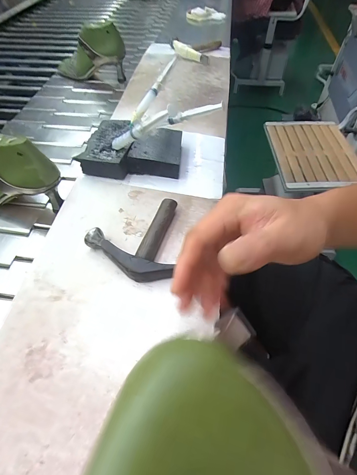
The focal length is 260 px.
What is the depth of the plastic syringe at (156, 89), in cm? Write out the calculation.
Opposite edges: (177, 56), (131, 124)
Physical size ≈ 15.4 cm
Apparent size = √((177 − 131)² + (124 − 56)²) = 82 px
Distance = focal length × physical size / apparent size = 260 × 15.4 / 82 = 48.8 cm
